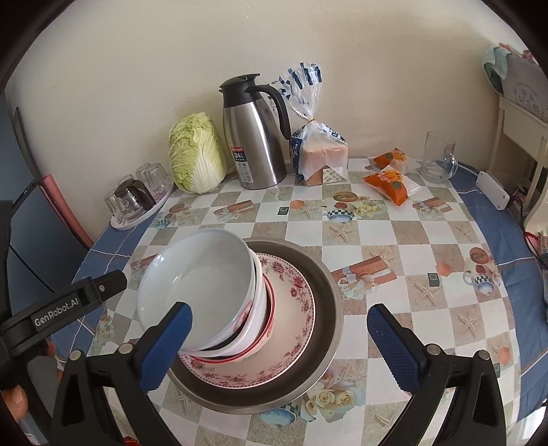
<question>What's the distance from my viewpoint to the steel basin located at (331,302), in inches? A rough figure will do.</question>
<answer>Approximately 9in.</answer>
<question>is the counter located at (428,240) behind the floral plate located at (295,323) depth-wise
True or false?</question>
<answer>True</answer>
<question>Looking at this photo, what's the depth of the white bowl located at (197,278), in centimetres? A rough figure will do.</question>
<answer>About 19cm.</answer>
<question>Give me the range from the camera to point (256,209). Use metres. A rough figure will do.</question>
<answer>Close to 0.45m.</answer>
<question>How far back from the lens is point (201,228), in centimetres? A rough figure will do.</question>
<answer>Roughly 45cm from the viewpoint.</answer>
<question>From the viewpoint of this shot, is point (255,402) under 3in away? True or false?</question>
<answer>False</answer>
